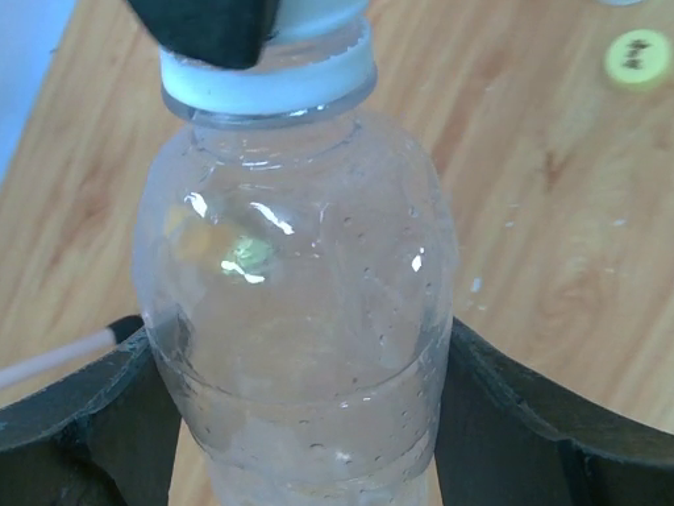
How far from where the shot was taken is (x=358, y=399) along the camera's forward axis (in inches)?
3.72

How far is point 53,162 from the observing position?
1.759ft

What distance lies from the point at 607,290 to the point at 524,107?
11.1 centimetres

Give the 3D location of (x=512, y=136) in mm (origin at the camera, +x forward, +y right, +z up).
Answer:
(327, 99, 66)

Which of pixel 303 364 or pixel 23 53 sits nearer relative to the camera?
pixel 303 364

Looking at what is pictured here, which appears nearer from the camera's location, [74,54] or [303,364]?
[303,364]

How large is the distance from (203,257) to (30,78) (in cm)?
60.9

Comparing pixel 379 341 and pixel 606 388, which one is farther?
pixel 606 388

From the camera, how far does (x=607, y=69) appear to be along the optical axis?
305 mm

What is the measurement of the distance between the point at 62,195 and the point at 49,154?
0.053m

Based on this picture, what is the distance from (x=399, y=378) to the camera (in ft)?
0.314

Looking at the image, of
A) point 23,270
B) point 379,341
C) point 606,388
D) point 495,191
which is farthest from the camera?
point 23,270

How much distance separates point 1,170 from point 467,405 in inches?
24.97

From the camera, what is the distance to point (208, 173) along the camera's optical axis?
8.3cm

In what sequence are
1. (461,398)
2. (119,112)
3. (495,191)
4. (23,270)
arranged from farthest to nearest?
(23,270) > (119,112) > (495,191) > (461,398)

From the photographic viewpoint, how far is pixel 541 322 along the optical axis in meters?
0.304

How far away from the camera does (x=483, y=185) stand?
1.085ft

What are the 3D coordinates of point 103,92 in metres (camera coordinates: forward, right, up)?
(0.515, -0.216, 0.148)

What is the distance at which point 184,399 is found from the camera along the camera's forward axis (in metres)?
0.102

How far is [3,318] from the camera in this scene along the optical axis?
1.763 feet

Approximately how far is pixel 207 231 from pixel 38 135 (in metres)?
0.559

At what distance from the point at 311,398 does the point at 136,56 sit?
48.6 centimetres

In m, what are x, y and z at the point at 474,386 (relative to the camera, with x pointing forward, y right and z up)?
(0.106, 0.025, -0.025)
